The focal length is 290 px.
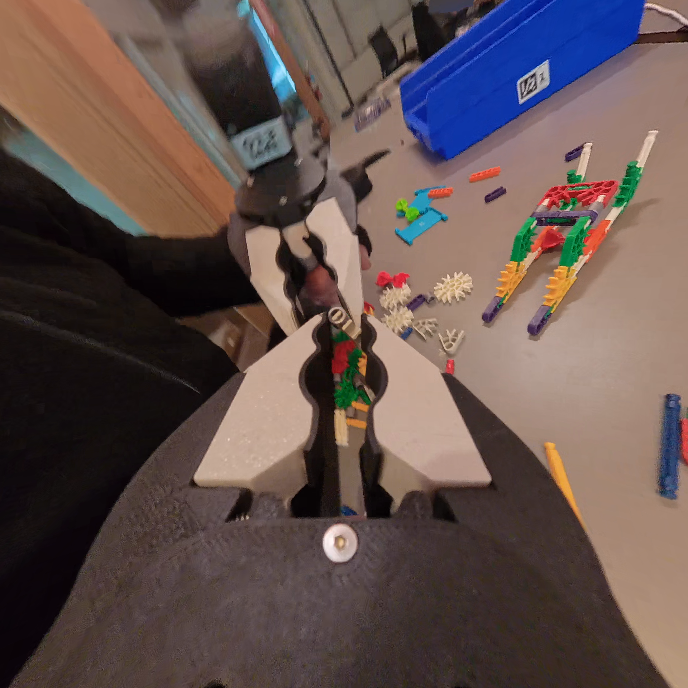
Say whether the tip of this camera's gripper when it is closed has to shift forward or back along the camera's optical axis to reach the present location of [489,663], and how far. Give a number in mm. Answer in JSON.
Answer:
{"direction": "back", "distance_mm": 114}

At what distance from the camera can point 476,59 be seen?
385 mm

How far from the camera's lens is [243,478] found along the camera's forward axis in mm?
63

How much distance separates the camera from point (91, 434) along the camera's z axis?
0.614 ft

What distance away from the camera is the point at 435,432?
2.93 inches

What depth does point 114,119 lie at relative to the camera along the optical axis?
529 mm

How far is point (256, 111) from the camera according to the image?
7.28 inches

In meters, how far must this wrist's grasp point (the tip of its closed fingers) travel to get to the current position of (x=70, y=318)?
0.20

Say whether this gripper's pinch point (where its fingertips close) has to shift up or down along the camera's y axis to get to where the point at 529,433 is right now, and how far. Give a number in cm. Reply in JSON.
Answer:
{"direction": "down", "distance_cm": 7.2}

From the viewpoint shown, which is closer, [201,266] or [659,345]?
[659,345]

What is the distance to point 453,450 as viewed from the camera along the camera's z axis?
0.07 meters

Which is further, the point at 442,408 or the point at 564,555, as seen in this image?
the point at 442,408

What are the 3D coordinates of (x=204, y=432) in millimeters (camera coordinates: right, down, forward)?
(-35, 22, 73)

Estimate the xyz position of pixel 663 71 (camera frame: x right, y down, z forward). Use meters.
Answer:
(0.361, -0.309, 0.327)

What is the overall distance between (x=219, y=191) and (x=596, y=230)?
73.3 centimetres

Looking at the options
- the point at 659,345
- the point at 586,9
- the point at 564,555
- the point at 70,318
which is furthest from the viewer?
the point at 586,9

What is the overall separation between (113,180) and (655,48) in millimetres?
896

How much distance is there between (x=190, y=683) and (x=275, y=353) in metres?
0.08

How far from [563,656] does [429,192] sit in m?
0.50

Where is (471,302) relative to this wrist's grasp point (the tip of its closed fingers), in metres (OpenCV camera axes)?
(0.121, -0.025, 0.125)

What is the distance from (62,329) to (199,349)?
12.4 centimetres

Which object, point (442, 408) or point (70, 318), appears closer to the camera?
point (442, 408)

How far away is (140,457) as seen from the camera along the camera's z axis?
20.8 cm

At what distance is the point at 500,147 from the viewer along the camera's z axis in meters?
0.42

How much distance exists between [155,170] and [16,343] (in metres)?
0.58

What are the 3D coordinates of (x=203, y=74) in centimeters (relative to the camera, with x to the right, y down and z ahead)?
(-7.6, -14.6, 15.6)

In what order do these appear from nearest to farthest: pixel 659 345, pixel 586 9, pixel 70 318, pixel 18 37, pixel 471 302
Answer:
pixel 659 345
pixel 70 318
pixel 471 302
pixel 586 9
pixel 18 37
